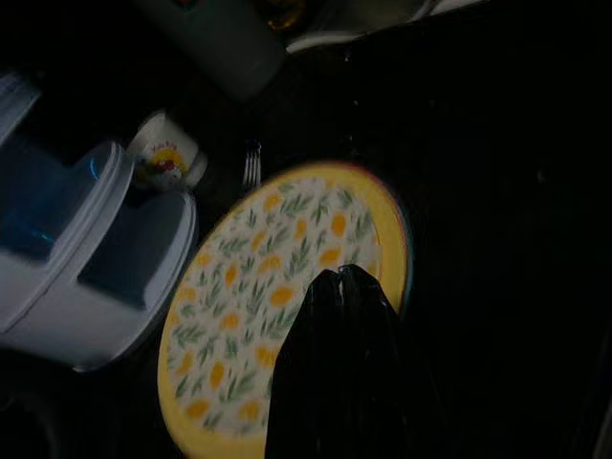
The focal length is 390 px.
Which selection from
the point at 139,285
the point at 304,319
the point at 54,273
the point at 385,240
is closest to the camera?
the point at 304,319

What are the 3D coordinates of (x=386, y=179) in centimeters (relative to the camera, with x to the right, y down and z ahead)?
(5.9, -3.7, 29.5)

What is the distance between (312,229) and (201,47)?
34.2 cm

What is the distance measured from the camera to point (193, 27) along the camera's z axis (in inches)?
18.70

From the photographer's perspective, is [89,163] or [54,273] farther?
[89,163]

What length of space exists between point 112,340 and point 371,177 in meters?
0.288

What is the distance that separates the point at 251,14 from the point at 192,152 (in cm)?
19.7

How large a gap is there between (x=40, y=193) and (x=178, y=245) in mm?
195

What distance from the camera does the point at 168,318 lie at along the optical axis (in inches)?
12.70

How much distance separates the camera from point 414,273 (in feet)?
0.735

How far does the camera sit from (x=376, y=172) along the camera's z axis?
30.7cm

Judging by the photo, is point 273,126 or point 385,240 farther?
point 273,126

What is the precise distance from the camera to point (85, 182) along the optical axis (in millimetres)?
384

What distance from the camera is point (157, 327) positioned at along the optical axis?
38.1 centimetres

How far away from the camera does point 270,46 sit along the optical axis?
0.535m

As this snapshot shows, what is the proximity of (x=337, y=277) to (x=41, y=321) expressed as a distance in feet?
1.113

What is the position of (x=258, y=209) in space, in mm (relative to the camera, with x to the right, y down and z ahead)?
(-43, -16, 336)

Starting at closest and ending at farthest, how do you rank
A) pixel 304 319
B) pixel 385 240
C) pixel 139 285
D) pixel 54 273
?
pixel 304 319 → pixel 385 240 → pixel 54 273 → pixel 139 285

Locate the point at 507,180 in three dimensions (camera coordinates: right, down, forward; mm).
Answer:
(119, -29, 233)

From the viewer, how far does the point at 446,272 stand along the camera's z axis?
8.74 inches

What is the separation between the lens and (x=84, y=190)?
36.8 cm

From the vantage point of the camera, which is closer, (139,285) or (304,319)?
(304,319)
